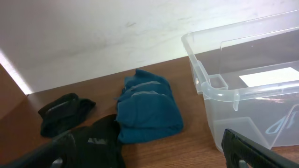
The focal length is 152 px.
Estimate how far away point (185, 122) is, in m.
0.323
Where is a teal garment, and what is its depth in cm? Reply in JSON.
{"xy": [147, 112], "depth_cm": 27.7}
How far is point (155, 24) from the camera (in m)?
0.558
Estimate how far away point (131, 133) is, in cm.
28.5
